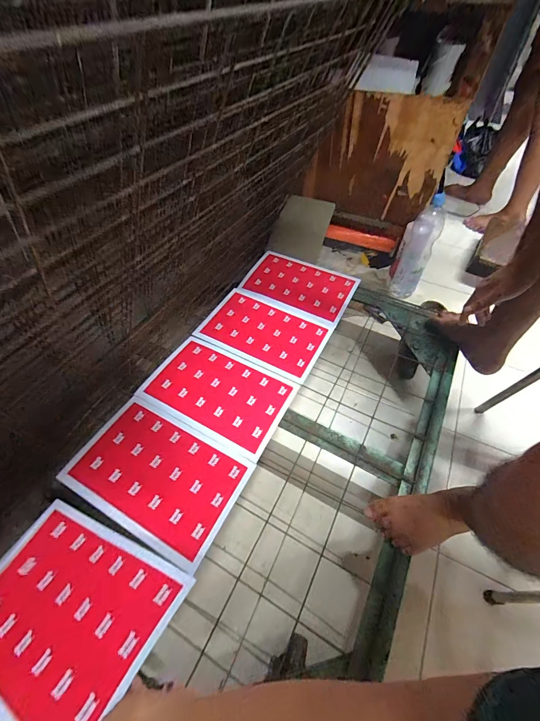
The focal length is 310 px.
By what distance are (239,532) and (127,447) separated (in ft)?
0.989

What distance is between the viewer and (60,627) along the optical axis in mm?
422

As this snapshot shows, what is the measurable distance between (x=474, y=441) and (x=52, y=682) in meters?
0.918

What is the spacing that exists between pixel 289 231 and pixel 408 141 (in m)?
0.498

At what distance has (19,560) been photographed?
512 millimetres

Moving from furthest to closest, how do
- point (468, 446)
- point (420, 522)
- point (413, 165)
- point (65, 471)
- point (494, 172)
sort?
point (494, 172) → point (413, 165) → point (468, 446) → point (65, 471) → point (420, 522)

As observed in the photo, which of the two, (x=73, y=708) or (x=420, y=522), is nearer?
(x=73, y=708)

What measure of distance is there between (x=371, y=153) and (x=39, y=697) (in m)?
1.458

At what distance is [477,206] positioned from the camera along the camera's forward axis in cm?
158.4

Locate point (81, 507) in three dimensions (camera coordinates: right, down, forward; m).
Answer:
(-0.347, 0.271, 0.568)

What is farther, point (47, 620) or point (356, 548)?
point (356, 548)

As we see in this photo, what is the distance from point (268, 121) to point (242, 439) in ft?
2.174

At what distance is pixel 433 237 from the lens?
1.027 meters

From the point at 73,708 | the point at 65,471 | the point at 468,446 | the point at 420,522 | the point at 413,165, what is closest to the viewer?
the point at 73,708

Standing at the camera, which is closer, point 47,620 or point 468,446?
point 47,620

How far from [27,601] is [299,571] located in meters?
0.463

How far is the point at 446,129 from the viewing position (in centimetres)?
90.8

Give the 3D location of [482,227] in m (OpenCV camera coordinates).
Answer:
(0.995, -0.623, 1.442)

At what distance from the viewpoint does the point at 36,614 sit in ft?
1.457

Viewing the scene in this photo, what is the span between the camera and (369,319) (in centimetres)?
104.9

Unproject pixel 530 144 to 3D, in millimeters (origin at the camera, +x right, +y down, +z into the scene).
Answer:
(1190, -983, 1407)

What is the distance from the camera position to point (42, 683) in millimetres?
372

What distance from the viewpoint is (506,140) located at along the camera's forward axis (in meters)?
1.527
